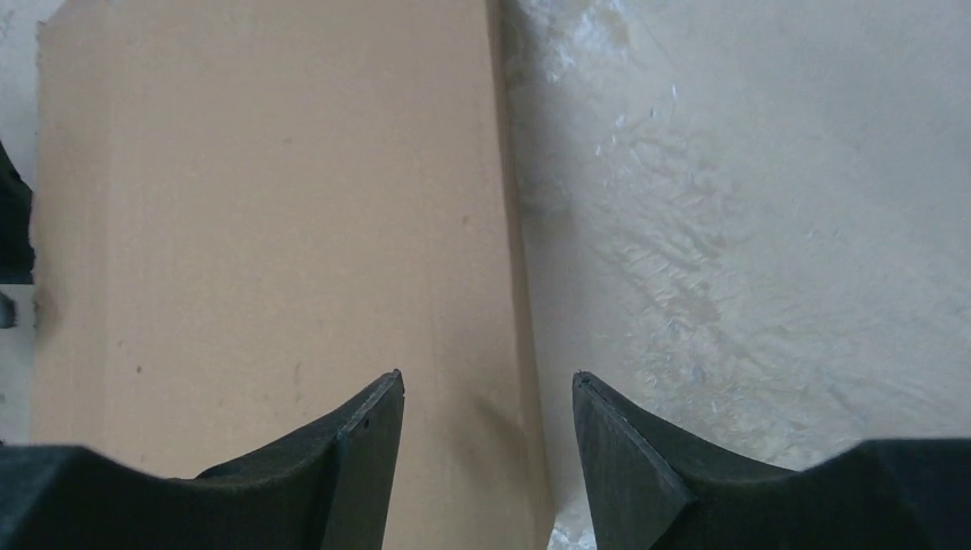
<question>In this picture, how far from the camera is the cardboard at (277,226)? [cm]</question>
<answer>~20.3 cm.</answer>
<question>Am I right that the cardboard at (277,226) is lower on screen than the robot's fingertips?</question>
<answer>No.</answer>
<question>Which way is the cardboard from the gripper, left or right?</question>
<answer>Left.</answer>
